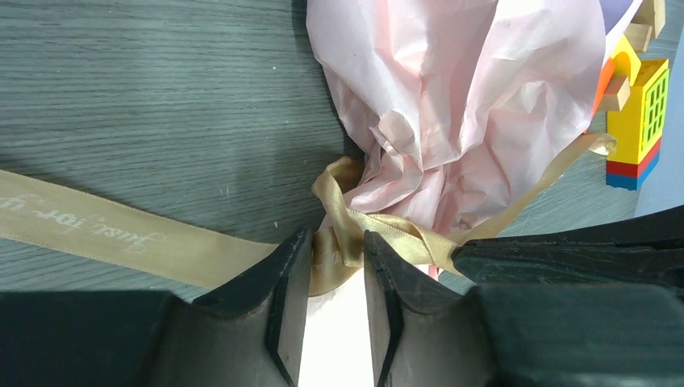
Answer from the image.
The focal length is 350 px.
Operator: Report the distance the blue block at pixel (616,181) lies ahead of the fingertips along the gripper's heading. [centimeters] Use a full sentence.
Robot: The remaining forward travel before the fingers are even with the blue block at pixel (616,181) is 20.6 centimeters.
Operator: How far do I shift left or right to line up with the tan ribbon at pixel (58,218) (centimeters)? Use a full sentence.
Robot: Centering the tool tip on the tan ribbon at pixel (58,218) calls for a sideways translation of 10.4 centimeters to the left.
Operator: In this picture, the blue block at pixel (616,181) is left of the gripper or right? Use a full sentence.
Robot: The blue block at pixel (616,181) is positioned to the gripper's right.
